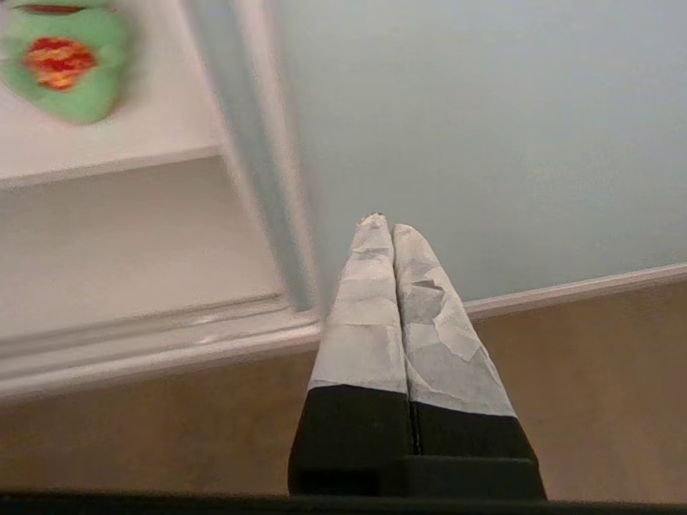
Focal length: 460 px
1. please estimate depth for the green frog at pixel 65,60
49.7 cm
2. please estimate depth for the spot at 220,270
98.3 cm
3. please estimate depth for the spot at 494,21
34.0 cm
4. please estimate depth for the spot at 191,428
91.8 cm
